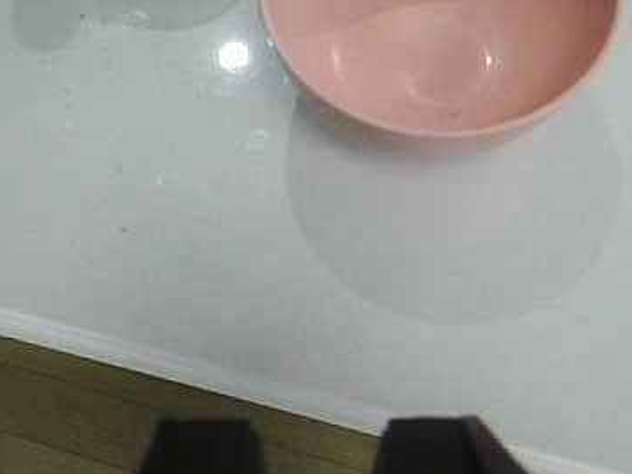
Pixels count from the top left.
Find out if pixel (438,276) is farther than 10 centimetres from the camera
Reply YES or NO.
YES
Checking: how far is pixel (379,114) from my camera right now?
Roughly 35.9 centimetres from the viewpoint.
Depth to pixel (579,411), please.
Around 32.1 centimetres.
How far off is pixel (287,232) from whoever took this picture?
The camera is 35.0 centimetres from pixel (287,232).
